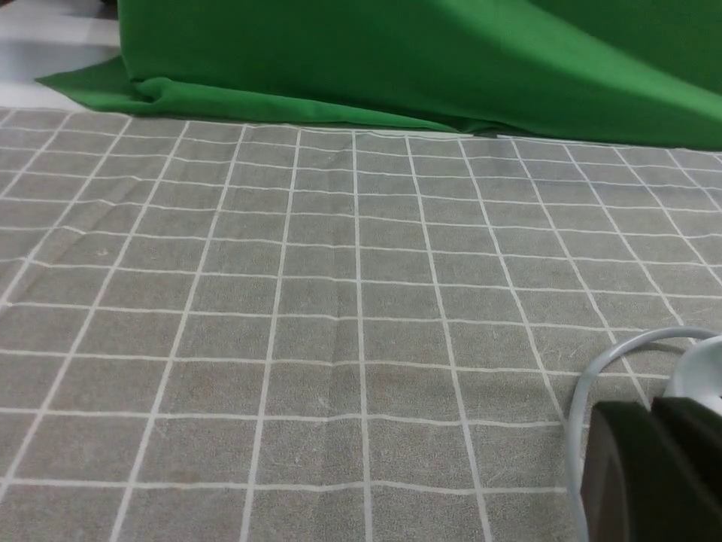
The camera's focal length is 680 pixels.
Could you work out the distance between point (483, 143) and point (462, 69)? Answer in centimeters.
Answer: 7.6 centimeters.
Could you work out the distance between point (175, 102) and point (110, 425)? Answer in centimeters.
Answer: 39.2 centimeters.
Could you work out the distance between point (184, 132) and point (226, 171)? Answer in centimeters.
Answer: 8.6 centimeters.
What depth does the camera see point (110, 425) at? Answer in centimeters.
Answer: 31.5 centimeters.
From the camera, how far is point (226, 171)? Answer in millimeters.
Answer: 534 millimeters.
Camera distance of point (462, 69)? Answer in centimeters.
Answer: 63.0 centimeters.
